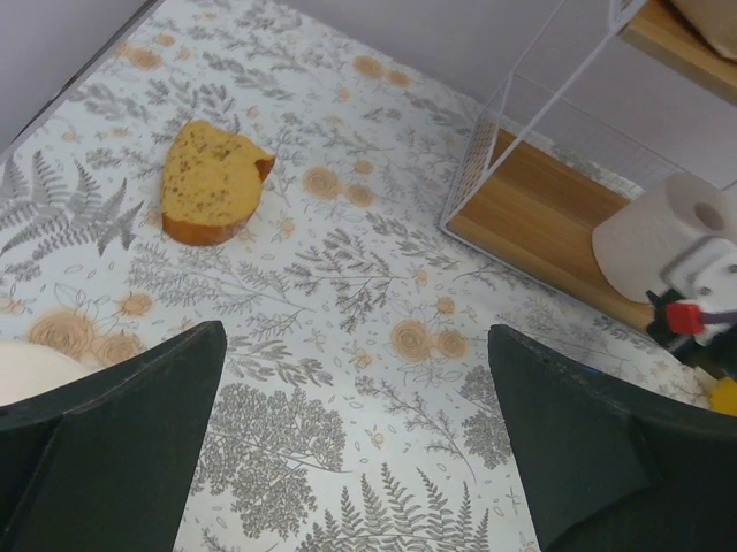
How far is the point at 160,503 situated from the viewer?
104mm

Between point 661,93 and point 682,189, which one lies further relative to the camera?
point 661,93

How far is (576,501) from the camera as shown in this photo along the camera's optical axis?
0.090 meters

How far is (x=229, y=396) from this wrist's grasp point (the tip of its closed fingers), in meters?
0.229

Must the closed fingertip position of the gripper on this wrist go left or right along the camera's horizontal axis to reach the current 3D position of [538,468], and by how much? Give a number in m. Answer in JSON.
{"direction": "right", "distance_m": 0.045}

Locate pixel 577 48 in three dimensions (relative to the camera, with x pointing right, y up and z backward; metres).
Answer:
(0.259, 0.275, -0.530)

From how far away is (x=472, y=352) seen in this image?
42.9cm

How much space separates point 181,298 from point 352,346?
148mm

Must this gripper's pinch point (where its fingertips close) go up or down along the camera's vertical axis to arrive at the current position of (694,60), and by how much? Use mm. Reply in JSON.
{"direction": "up", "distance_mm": 153}

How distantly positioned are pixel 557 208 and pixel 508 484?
32.2 cm

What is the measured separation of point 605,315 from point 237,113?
45.5 cm

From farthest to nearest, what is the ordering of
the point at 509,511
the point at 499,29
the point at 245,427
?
the point at 499,29
the point at 509,511
the point at 245,427

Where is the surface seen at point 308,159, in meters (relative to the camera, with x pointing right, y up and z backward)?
(-0.053, 0.125, -0.467)

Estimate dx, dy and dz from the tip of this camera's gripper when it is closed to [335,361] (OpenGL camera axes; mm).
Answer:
(-19, -51, -233)

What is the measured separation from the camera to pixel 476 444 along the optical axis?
38.9 centimetres

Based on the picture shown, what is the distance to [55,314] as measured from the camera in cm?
33.0

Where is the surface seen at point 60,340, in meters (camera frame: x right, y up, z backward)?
(-0.217, -0.044, -0.324)

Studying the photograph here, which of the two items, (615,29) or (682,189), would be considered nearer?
(615,29)

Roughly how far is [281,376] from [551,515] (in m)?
0.282

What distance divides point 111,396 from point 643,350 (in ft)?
1.818

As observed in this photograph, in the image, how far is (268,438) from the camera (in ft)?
1.114

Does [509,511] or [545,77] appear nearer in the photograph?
[509,511]

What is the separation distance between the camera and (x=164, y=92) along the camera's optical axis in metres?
0.447

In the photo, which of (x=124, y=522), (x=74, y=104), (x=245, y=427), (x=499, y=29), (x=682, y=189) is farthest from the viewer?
(x=499, y=29)

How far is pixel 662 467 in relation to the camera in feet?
0.210

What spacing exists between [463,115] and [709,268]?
0.374 metres

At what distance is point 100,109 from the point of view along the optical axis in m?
0.417
